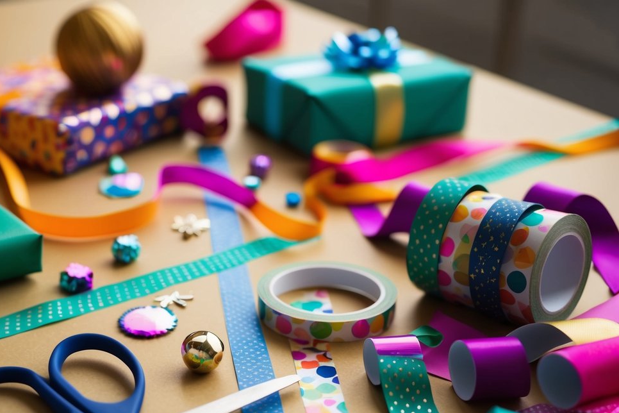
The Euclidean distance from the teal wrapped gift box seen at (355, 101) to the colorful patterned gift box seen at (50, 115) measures 23 cm.
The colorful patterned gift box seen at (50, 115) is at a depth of 87 cm.
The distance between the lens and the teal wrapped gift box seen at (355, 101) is 89 cm.
